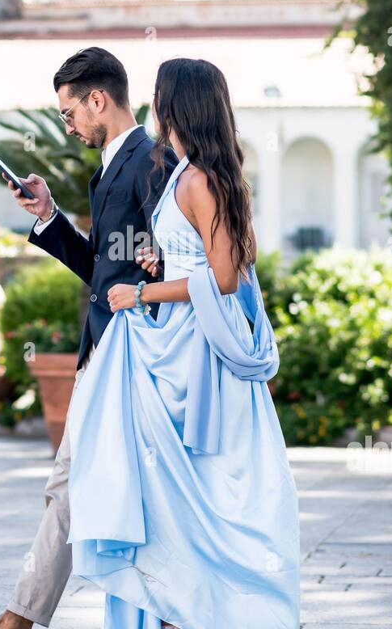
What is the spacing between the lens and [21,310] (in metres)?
12.8

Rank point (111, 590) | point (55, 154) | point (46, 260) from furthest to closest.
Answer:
1. point (46, 260)
2. point (55, 154)
3. point (111, 590)

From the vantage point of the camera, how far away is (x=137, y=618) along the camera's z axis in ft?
15.3

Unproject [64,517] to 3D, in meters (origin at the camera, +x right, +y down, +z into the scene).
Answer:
(-0.41, 0.63, 4.80)

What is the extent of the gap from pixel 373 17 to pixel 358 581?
29.1 ft

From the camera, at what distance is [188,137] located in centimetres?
461

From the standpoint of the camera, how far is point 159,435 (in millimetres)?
4631

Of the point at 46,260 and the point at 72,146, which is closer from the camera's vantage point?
the point at 72,146

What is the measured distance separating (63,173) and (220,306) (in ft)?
24.4

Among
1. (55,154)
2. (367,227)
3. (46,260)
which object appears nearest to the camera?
(55,154)

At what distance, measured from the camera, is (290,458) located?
1134cm

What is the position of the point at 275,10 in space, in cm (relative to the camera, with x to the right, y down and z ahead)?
(210, -806, 4065)

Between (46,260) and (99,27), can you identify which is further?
(99,27)

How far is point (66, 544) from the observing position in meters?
4.82

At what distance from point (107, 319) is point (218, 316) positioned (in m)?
0.42

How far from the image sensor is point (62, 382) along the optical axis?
10934 mm

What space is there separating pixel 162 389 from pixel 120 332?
0.22m

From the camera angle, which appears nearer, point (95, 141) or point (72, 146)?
point (95, 141)

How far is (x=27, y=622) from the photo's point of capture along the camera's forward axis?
482 cm

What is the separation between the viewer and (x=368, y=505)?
8631mm

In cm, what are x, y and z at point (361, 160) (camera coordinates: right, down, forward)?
(405, -376, 3763)

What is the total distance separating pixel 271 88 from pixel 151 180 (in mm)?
31168

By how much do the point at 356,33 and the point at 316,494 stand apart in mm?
6572
